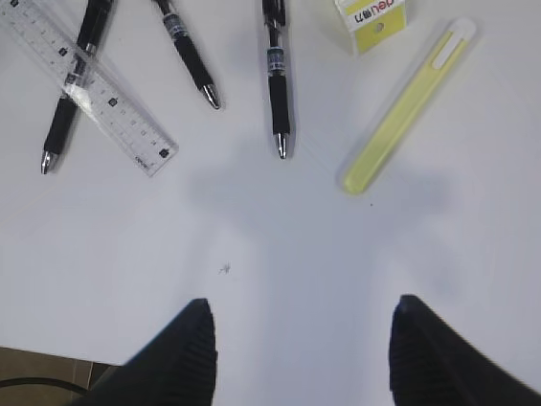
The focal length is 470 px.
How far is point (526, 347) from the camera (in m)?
0.281
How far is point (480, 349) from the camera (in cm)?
28.5
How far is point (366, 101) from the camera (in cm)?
30.7
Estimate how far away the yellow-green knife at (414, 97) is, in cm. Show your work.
Actual size ≈ 12.8 cm
Opposite edges: (348, 191), (470, 20)
Size in the image = √((470 − 348)² + (191 − 20)²) = 210 px
Distance from the camera = focal length × actual size ÷ size in the image = 470 × 12.8 ÷ 210 = 28.6 cm
